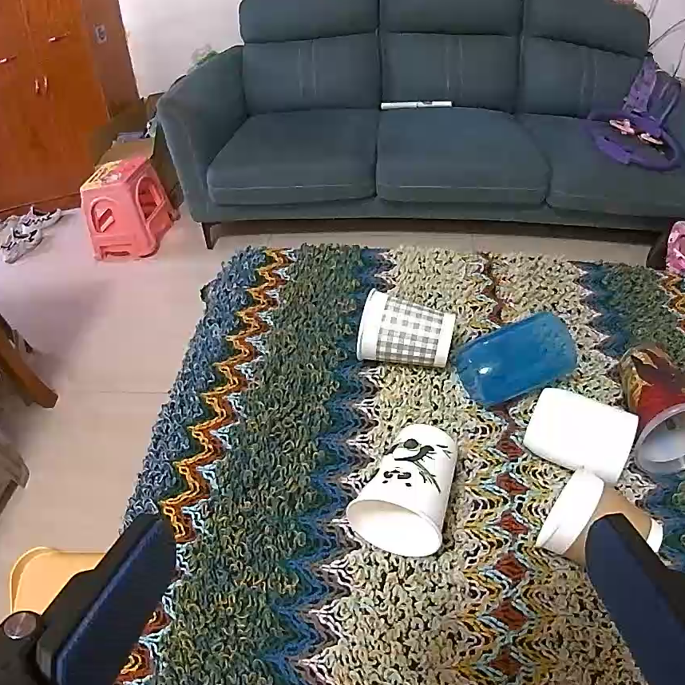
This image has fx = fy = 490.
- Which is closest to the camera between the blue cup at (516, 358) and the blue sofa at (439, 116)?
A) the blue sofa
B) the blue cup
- B
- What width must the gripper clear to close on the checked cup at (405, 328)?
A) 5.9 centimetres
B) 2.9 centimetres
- A
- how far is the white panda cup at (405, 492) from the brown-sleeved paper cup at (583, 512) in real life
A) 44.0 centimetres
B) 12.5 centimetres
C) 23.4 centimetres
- B
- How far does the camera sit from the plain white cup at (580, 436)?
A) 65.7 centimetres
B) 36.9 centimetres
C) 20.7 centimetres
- B
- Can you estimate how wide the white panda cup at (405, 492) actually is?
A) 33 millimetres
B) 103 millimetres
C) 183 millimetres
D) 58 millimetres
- D
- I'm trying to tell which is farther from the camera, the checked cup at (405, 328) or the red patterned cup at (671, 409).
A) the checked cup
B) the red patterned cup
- A
